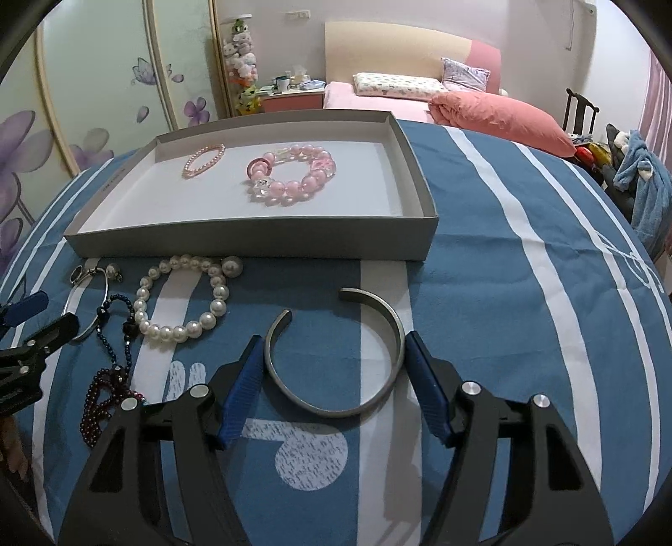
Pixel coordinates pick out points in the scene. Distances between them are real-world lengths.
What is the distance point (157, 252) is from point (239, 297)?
0.080 metres

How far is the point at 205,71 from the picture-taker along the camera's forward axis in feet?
4.266

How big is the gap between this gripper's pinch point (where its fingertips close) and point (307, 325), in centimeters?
1.8

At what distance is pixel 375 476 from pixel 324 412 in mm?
38

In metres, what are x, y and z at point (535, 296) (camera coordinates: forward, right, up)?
(0.136, 0.134, -0.016)

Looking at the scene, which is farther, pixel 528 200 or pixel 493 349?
pixel 528 200

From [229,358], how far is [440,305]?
0.116m

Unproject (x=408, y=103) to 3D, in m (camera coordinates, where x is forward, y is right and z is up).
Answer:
(1.308, 0.444, 1.044)

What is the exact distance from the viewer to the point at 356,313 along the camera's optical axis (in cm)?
13.4

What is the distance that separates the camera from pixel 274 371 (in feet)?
0.365

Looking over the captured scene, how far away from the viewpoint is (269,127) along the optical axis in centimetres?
26.8

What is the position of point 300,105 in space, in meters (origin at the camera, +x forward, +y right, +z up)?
(1.566, -0.250, 1.191)

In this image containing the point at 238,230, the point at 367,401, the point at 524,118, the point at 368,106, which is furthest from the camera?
the point at 368,106

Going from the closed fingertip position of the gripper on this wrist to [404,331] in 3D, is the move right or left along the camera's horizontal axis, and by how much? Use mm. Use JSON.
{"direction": "right", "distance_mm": 33}

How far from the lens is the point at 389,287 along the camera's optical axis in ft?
0.471

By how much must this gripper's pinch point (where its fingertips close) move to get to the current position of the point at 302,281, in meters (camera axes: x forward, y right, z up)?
(0.018, -0.020, 0.031)

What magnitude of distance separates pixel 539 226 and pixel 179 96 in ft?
5.996

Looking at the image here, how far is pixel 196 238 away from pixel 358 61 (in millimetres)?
2099

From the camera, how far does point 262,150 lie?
0.258m

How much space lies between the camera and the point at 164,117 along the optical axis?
41.83 inches

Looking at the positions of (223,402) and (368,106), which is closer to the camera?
(223,402)

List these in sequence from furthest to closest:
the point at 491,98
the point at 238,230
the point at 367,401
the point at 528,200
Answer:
the point at 491,98 > the point at 528,200 > the point at 238,230 > the point at 367,401

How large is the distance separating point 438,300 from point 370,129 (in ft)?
0.720

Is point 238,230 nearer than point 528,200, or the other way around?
point 238,230

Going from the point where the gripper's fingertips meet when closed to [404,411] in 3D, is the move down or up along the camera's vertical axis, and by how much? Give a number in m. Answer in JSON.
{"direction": "down", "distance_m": 0.026}

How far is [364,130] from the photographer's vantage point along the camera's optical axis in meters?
0.265

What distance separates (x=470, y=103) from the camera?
0.826 meters
